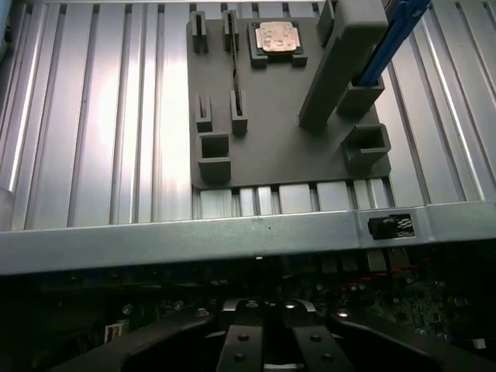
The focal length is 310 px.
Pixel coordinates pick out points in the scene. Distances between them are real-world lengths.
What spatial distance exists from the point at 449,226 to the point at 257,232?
84 mm

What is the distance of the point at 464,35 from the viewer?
401mm

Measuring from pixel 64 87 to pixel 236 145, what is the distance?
0.699 ft

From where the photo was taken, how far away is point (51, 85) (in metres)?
0.351

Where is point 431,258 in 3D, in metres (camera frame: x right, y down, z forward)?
(0.168, 0.063, 0.276)

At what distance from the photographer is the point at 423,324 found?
25.8cm

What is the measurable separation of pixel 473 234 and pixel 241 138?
239mm

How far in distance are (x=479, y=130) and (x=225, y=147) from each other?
0.970 feet

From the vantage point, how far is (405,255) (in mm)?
249

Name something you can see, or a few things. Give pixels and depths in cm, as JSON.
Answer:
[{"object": "case wall", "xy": [233, 236], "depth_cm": 12.5}]

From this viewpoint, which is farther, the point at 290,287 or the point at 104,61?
the point at 104,61

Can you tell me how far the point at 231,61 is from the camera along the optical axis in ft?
1.190

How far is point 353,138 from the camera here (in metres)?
0.313

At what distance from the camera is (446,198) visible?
12.66 inches

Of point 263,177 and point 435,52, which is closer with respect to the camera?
point 263,177

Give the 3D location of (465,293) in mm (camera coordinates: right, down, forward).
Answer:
(194, 92, 268)

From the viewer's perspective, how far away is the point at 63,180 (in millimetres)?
312

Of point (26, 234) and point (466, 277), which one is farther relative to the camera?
point (466, 277)
